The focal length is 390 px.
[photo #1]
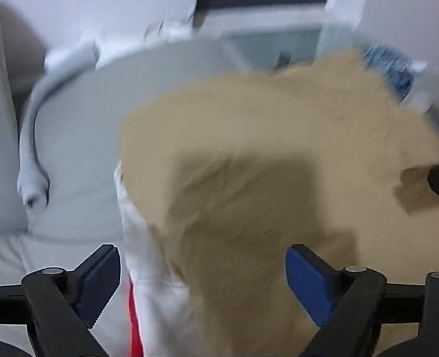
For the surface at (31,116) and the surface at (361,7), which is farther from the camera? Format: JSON {"estimate": "surface at (361,7)"}
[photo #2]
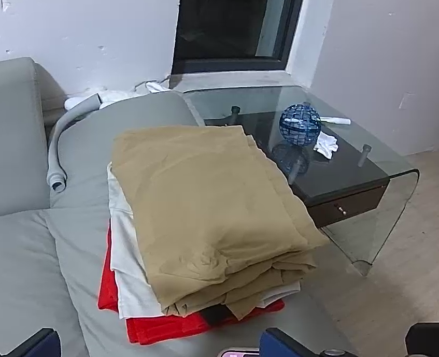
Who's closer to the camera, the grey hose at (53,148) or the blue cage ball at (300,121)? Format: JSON {"estimate": "grey hose"}
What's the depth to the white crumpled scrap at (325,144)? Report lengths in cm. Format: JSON {"estimate_cm": 86.8}
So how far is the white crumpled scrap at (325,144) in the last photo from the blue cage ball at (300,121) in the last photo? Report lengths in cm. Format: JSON {"estimate_cm": 8.0}
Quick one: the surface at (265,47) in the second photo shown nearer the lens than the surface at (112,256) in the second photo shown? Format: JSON {"estimate": false}
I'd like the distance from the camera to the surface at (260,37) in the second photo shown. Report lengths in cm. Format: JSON {"estimate_cm": 114.7}
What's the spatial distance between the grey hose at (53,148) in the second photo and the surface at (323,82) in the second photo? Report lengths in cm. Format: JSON {"estimate_cm": 94.6}
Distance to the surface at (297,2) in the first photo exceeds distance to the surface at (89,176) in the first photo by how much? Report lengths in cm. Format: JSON {"estimate_cm": 49.5}
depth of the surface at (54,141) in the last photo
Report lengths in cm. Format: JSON {"estimate_cm": 67.3}
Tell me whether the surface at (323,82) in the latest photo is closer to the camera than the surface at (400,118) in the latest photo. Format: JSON {"estimate": true}
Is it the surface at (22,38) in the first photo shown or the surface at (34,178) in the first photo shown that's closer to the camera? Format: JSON {"estimate": "surface at (34,178) in the first photo shown"}
